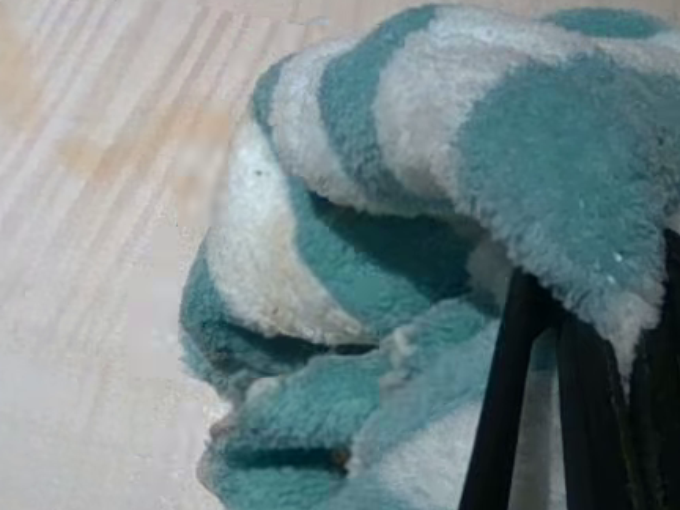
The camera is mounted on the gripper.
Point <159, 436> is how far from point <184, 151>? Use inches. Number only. 3.9
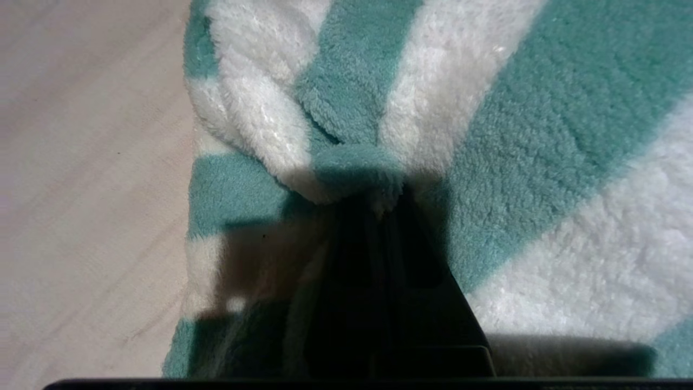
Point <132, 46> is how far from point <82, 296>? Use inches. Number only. 3.7
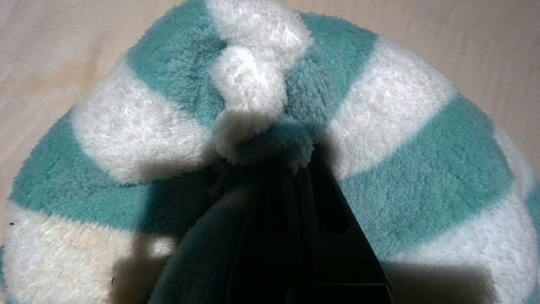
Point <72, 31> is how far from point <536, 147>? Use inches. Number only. 9.8
